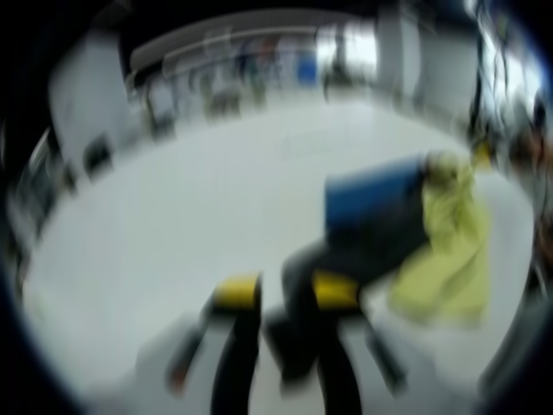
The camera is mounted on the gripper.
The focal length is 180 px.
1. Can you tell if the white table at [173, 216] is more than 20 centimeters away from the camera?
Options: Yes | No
Yes
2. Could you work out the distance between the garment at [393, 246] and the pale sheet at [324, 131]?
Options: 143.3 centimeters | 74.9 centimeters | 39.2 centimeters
39.2 centimeters
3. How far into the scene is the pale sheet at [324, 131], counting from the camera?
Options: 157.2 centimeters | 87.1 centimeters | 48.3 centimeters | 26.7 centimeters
48.3 centimeters
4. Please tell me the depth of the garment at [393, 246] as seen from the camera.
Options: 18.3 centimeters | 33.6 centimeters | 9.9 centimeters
18.3 centimeters
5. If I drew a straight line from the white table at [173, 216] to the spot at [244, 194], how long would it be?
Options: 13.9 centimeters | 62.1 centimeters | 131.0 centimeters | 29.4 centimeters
13.9 centimeters
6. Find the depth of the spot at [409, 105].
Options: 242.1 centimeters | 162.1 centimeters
242.1 centimeters
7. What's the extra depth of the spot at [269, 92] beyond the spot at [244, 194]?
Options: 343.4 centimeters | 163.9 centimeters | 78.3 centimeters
163.9 centimeters
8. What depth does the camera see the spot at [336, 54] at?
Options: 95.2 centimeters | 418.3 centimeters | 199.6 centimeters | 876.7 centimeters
418.3 centimeters
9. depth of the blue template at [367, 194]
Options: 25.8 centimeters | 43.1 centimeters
25.8 centimeters
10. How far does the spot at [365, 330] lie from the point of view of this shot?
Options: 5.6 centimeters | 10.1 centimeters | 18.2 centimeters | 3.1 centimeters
5.6 centimeters
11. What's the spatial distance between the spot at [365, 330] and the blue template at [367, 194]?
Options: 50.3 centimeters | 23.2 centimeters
23.2 centimeters
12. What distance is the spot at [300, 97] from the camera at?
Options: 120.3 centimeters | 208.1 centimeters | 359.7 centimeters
208.1 centimeters
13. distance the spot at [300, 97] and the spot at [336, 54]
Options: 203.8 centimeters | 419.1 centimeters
419.1 centimeters
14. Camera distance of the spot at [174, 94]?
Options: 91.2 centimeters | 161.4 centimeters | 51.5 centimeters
161.4 centimeters
